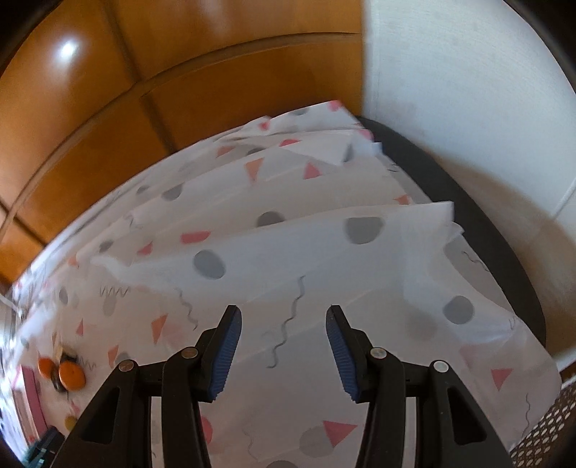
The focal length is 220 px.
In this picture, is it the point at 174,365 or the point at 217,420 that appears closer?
the point at 174,365

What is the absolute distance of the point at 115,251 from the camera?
0.23m

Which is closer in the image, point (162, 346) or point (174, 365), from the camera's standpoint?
point (174, 365)

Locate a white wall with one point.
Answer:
(468, 90)

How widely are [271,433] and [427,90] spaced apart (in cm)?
47.9

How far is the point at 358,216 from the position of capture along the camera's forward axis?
16.3cm

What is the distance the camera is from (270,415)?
146 mm

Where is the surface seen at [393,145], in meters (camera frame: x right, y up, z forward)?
(0.178, 0.171, 0.297)

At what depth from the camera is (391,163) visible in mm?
270

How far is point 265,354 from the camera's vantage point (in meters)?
0.17

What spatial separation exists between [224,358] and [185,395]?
0.098 ft

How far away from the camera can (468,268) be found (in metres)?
0.18

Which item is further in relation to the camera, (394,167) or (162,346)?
(394,167)

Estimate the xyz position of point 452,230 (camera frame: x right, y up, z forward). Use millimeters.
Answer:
(196, 23, 202)

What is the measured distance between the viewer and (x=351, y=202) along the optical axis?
243 millimetres

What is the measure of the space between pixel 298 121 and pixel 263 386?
0.31m

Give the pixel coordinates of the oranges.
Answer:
(72, 374)

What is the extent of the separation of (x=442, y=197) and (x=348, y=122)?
0.538 feet

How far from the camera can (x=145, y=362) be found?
17.7cm
